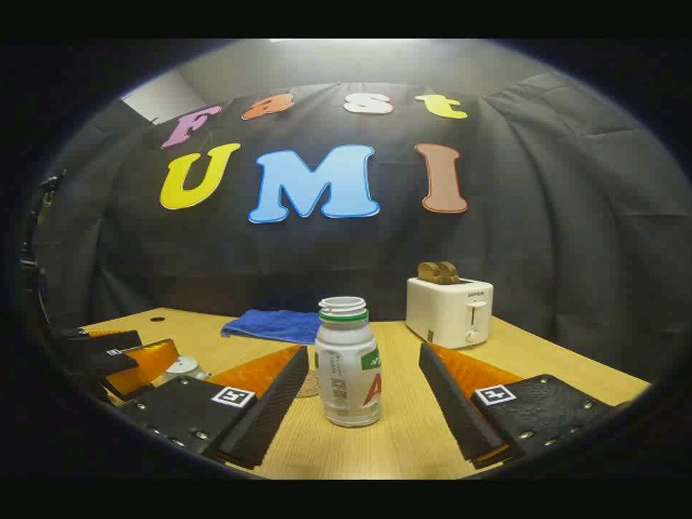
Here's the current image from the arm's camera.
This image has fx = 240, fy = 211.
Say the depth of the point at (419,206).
~60.4 cm

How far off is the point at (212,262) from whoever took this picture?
~64.7 cm

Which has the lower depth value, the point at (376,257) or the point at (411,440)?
the point at (411,440)

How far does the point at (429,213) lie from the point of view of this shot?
~60.2 cm

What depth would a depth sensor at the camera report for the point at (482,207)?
~59.2 cm

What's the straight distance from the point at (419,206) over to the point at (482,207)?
~19.7 cm

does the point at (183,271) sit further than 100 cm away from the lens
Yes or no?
no

